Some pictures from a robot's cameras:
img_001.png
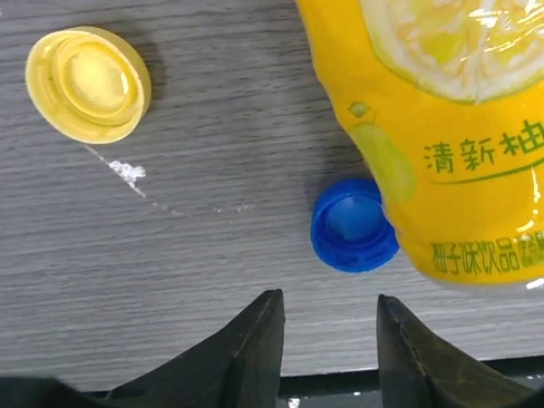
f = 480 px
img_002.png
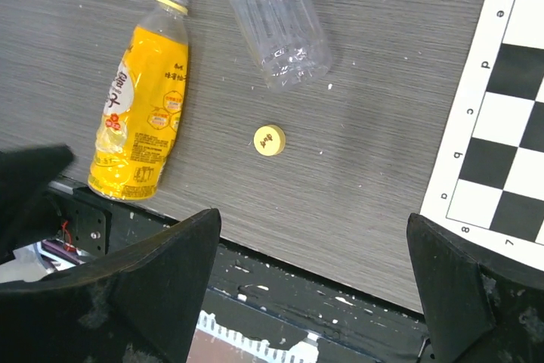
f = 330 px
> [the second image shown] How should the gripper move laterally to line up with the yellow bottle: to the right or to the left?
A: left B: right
A: left
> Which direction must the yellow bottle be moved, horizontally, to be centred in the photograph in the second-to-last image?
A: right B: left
B: left
